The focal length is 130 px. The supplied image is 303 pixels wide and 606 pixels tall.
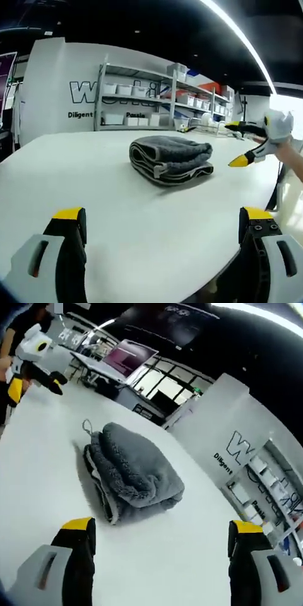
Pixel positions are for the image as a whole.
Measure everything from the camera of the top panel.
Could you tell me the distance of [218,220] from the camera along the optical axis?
161mm

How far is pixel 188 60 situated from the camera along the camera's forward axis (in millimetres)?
3050

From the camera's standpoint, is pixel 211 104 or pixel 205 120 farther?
pixel 211 104

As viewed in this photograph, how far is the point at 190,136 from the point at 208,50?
2.95 metres

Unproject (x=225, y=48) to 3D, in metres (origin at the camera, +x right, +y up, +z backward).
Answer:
(1.750, 2.572, -2.176)

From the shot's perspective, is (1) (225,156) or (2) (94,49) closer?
(1) (225,156)

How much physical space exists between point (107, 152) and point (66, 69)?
267.8 centimetres

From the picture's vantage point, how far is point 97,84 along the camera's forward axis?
2375 millimetres

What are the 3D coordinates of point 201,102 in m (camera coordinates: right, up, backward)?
(1.347, 1.355, -3.277)

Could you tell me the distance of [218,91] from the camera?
15.040 ft

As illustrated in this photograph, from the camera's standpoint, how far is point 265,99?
411.7cm

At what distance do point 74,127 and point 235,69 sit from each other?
485.6cm

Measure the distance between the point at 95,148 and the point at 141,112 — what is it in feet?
8.87

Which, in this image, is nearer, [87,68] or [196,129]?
[196,129]

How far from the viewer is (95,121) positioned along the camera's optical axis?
8.314 feet

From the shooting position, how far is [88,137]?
31.72 inches

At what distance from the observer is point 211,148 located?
0.32m

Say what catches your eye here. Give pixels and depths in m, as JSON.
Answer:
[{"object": "folded grey towel", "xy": [170, 159], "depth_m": 0.257}, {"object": "white table", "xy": [51, 183], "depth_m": 0.225}]
